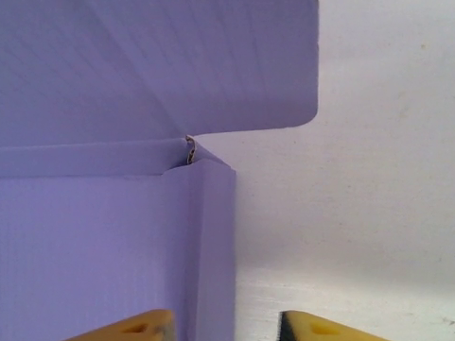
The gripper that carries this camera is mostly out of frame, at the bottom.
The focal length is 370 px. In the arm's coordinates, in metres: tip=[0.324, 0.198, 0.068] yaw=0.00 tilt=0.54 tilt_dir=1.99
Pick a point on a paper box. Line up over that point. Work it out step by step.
Paper box: at (76, 216)
Where the gripper would land: (261, 287)
Gap right in the picture ≈ -0.081 m
Gap up in the picture ≈ 0.028 m
Picture right, in the arm's axes = (cos(yaw), sin(yaw)) = (cos(0.00), sin(0.00)) = (1.000, 0.000)
Picture up, in the arm's axes = (-sin(yaw), cos(yaw)) = (0.000, 1.000)
Move = gap right × picture right + gap up × picture up = -0.081 × (1.000, 0.000) + 0.028 × (0.000, 1.000) = (-0.081, 0.028) m
New position = tip + move = (0.324, 0.198) + (-0.081, 0.028) = (0.243, 0.226) m
Length of the move = √((-0.081)² + 0.028²) = 0.086 m
Already lined up (within 0.02 m)? 0.086 ≥ 0.02, so no
